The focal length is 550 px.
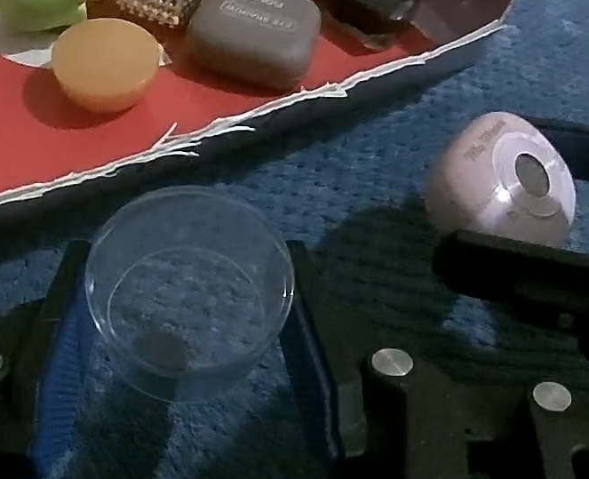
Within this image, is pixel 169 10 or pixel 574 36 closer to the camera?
pixel 169 10

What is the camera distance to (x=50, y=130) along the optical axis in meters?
0.169

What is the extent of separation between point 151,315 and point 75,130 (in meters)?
0.105

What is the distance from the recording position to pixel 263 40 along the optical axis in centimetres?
19.1

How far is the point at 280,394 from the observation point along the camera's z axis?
154mm

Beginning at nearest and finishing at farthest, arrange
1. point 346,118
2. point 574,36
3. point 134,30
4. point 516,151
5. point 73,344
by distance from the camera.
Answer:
point 73,344, point 516,151, point 134,30, point 346,118, point 574,36

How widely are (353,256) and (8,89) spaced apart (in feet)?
0.443

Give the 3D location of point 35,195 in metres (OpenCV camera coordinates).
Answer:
(-0.061, -0.009, 0.120)

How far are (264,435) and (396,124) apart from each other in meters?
0.128

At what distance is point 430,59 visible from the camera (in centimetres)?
18.5

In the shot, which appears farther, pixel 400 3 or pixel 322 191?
pixel 400 3

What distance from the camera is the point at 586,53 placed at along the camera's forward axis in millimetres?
282

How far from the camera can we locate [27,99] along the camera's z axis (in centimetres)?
17.2

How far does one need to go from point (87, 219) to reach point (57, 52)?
59mm

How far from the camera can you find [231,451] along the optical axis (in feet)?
0.469

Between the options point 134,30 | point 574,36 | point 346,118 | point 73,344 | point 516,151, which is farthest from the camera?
point 574,36

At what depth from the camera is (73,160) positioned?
0.167 meters

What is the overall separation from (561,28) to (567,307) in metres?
0.243

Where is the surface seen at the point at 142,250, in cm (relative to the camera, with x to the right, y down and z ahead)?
(-2.8, 0.2, 9.8)

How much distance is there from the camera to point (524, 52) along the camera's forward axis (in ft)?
0.866

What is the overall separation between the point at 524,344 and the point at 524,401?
4.40 inches

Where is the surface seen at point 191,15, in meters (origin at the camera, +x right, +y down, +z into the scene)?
(-0.039, -0.088, 0.200)

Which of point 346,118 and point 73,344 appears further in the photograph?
point 346,118
